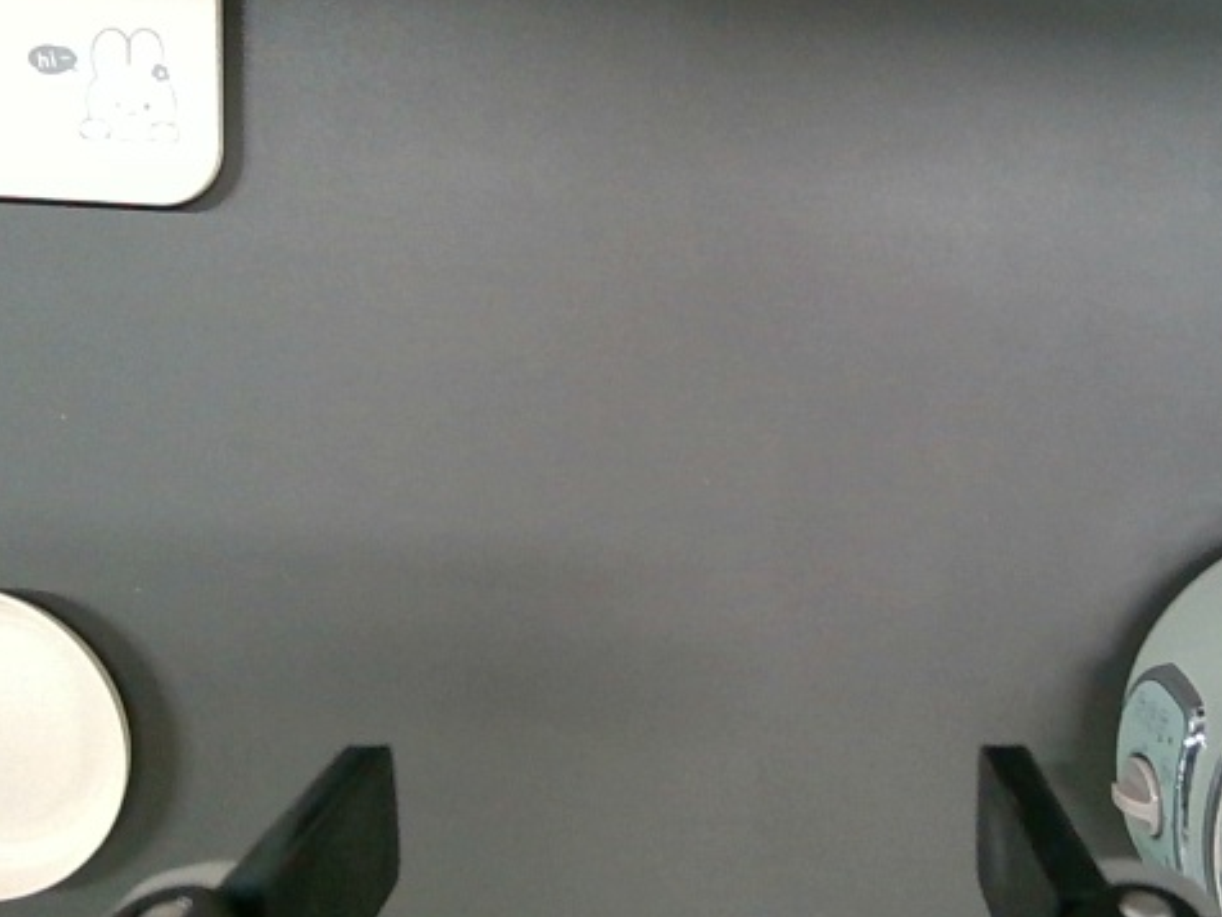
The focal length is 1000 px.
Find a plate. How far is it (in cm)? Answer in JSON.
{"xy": [16, 723], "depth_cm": 61.4}
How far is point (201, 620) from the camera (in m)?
0.60
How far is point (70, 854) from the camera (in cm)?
60.8
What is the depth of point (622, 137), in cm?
55.6
